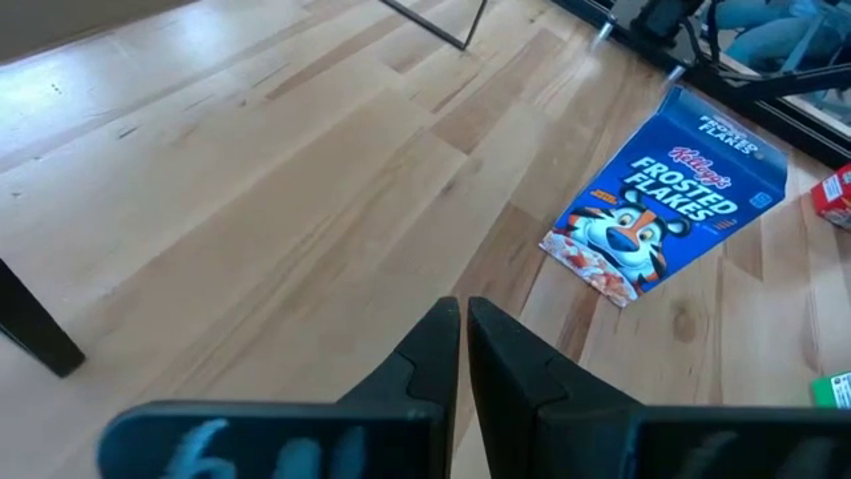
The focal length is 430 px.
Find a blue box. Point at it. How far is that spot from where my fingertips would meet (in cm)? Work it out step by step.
Where the fingertips would meet: pixel (468, 318), depth ≈ 11.0 cm
Blue box: pixel (666, 200), depth ≈ 23.4 cm
Forward = object depth − fingertip depth = 23.4 − 11.0 = 12.4 cm
Right of the fingertips ≈ 12.0 cm
Down from the fingertips ≈ -4.3 cm
Total distance = √(forward² + right² + down²) = √(12.4² + 12.0² + (-4.3)²) = 17.8 cm
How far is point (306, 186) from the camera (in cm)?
27.2
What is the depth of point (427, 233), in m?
0.281
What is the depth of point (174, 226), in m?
0.229
